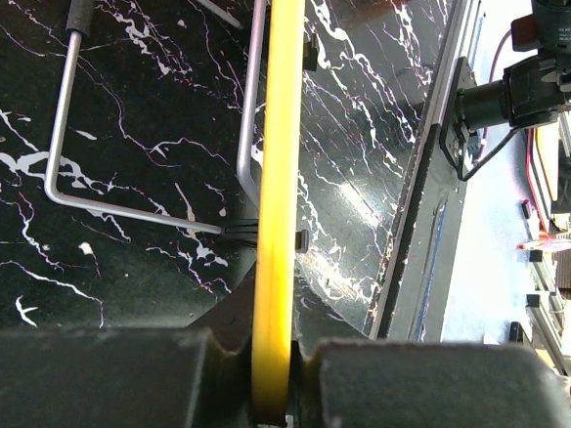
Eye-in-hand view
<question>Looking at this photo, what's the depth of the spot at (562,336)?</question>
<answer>roughly 96.7 centimetres</answer>
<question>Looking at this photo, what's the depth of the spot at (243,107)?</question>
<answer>roughly 28.0 centimetres</answer>
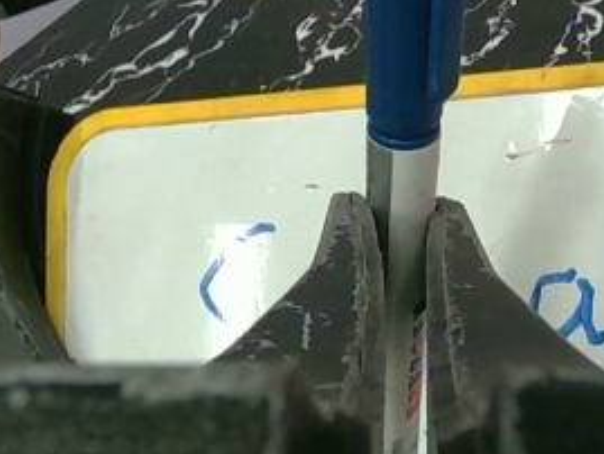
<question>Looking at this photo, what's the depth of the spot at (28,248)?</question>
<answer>roughly 25.1 centimetres</answer>
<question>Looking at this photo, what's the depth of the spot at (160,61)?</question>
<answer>roughly 57.8 centimetres</answer>
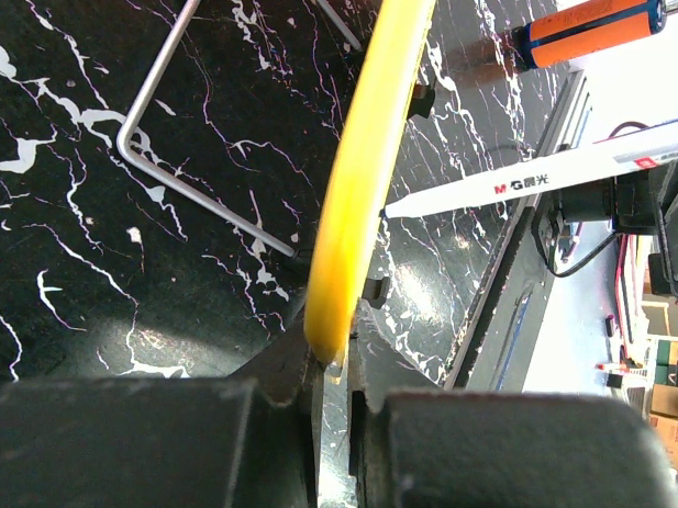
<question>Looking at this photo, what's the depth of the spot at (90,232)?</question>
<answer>roughly 16.9 centimetres</answer>
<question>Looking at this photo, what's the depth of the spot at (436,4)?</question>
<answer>roughly 37.3 centimetres</answer>
